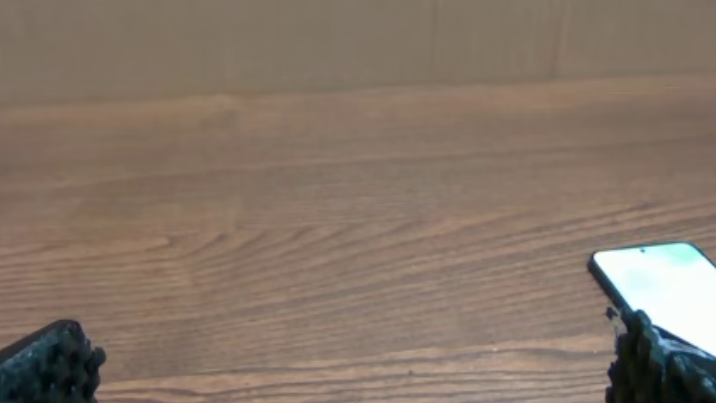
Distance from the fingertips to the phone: 316 mm.
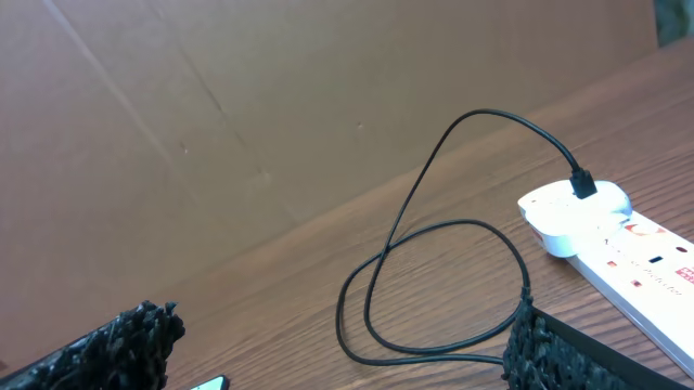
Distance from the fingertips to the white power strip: 251 mm.
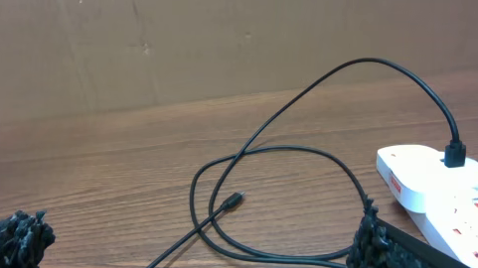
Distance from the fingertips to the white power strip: 274 mm.
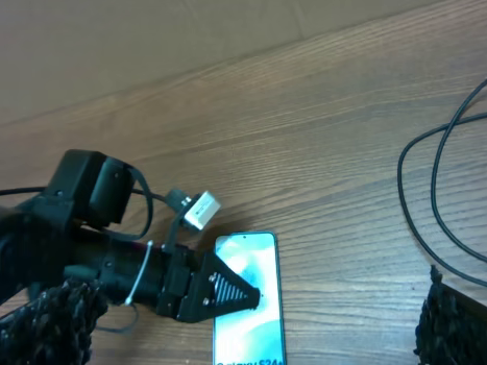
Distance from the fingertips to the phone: 320 mm.
